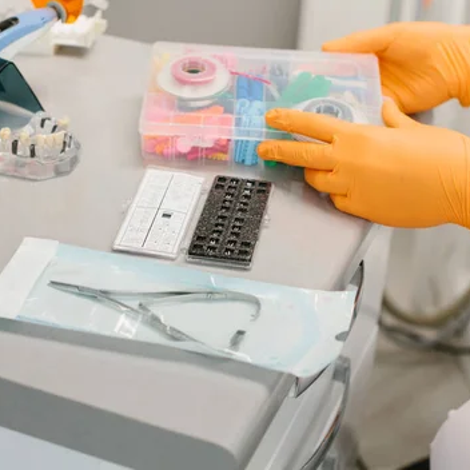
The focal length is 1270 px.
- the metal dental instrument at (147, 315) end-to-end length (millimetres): 122
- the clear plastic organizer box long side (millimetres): 186
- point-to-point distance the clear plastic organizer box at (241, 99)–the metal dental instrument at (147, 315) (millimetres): 257
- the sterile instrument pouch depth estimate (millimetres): 796
